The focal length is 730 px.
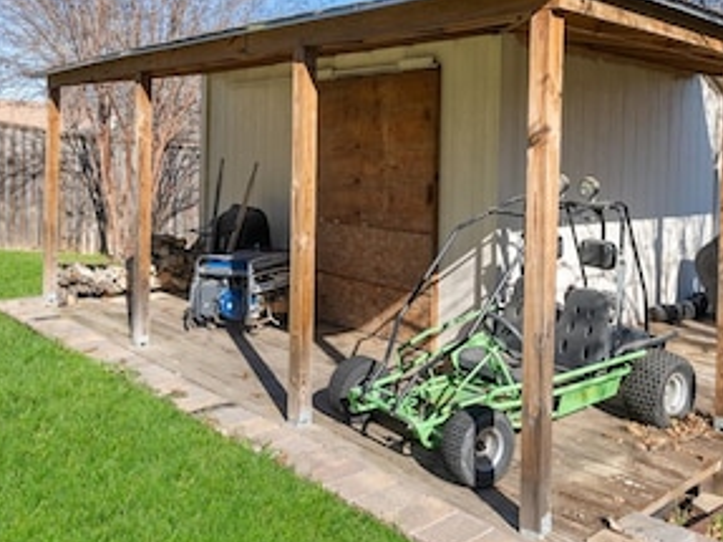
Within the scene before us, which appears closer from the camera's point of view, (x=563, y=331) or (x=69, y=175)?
(x=563, y=331)

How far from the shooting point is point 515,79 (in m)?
4.66

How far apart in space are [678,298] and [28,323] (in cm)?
568

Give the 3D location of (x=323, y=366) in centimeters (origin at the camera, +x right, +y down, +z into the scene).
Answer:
(-23, 63, 527)

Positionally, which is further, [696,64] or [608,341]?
[696,64]

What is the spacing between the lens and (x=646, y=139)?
19.4 ft

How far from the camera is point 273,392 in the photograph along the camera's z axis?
4.87 meters

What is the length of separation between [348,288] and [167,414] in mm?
2112

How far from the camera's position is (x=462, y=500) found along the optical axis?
340cm

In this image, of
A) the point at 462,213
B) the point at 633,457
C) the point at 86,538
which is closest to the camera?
the point at 86,538

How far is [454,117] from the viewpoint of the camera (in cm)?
508

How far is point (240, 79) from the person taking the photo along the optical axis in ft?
24.9

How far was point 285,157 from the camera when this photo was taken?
23.3 feet

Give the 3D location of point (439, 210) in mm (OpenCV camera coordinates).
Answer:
(583, -453, 5275)

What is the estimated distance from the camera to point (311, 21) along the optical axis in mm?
3860

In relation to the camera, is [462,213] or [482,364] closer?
[482,364]

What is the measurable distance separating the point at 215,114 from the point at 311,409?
4.73 m

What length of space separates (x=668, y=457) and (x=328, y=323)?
133 inches

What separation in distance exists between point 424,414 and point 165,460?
4.22 ft

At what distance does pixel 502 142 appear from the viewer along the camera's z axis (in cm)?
475

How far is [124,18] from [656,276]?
8576 mm

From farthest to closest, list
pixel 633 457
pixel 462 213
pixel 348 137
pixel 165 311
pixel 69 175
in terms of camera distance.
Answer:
pixel 69 175
pixel 165 311
pixel 348 137
pixel 462 213
pixel 633 457

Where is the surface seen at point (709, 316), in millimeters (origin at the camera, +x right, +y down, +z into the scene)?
(3179, 408, 6466)
